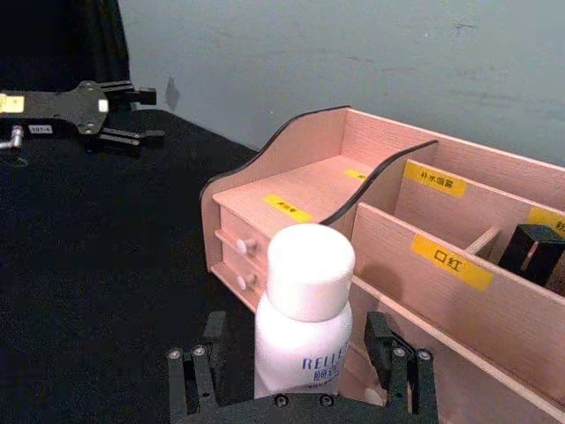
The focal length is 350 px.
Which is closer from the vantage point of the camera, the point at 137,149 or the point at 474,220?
the point at 474,220

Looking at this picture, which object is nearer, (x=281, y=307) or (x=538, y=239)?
(x=281, y=307)

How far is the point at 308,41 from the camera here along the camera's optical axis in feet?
1.57

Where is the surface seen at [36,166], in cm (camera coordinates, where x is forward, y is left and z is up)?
(53.9, 38.2, 7.2)

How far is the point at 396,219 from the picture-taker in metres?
0.24

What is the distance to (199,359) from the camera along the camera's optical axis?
0.13 m

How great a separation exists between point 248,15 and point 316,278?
540mm

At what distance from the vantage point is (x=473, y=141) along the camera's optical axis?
0.37 meters

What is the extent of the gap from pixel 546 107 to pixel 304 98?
0.30 metres

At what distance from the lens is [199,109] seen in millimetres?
738

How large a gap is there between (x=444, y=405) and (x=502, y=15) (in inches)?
13.04

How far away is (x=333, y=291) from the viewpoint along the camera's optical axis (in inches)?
5.08

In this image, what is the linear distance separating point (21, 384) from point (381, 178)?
0.966ft

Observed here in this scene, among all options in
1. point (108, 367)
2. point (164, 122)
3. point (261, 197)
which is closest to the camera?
point (108, 367)

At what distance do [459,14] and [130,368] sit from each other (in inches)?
16.83

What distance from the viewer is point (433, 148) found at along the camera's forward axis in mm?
306

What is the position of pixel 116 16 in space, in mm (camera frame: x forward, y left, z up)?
(845, 401, 481)

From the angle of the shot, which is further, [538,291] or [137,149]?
[137,149]

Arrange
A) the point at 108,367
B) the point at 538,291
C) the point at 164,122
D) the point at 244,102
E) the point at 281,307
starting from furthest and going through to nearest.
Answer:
the point at 164,122 → the point at 244,102 → the point at 108,367 → the point at 538,291 → the point at 281,307

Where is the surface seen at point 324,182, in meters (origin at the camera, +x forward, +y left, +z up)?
(0.338, -0.043, 0.029)

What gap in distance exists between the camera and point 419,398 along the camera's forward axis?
117 mm

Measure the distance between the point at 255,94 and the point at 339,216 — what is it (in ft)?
1.35

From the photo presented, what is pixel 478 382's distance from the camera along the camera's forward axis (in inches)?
6.27
